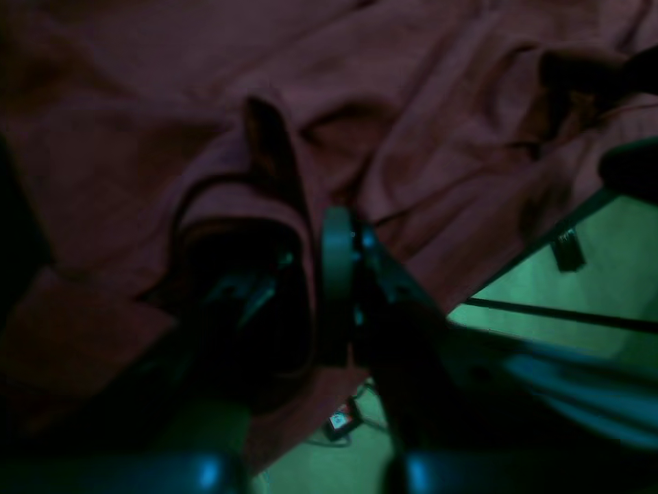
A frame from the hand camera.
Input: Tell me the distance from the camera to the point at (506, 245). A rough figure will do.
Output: approximately 9 inches
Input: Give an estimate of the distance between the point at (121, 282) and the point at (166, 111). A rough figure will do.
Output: approximately 3 inches
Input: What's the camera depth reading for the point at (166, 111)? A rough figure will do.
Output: approximately 6 inches
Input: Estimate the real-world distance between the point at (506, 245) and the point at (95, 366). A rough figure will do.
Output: approximately 8 inches
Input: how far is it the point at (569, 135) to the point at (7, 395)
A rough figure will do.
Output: approximately 13 inches
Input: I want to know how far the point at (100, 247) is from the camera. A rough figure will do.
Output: approximately 6 inches
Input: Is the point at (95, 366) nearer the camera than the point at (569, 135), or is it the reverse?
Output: the point at (95, 366)
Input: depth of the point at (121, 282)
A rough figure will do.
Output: approximately 6 inches
